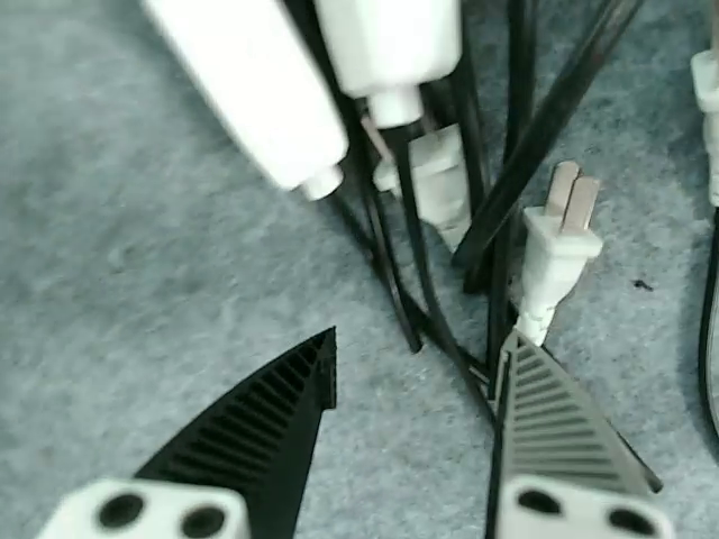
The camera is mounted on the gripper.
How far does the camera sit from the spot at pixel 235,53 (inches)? Approximately 3.9in.
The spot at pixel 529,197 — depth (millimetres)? Approximately 135mm.
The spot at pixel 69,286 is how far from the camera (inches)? Approximately 6.0in.
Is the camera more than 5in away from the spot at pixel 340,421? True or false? True.
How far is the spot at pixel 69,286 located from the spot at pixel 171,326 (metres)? Approximately 0.032m.
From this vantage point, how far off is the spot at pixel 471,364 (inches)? Approximately 6.3in.
